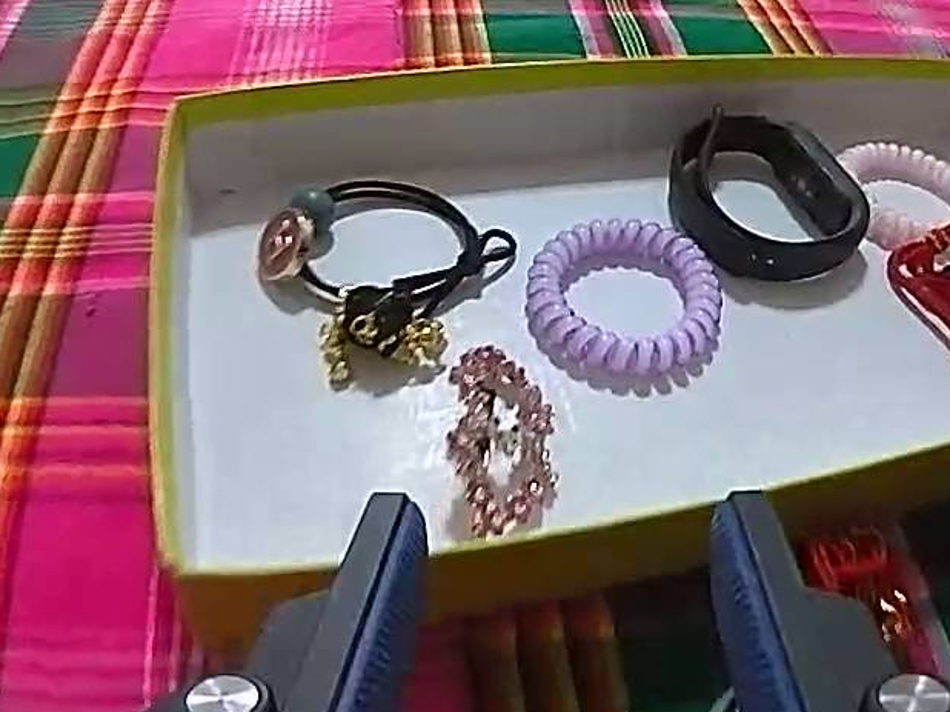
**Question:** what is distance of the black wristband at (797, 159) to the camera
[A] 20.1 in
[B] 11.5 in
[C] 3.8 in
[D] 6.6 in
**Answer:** [B] 11.5 in

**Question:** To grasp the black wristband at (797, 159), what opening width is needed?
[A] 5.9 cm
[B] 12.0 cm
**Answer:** [A] 5.9 cm

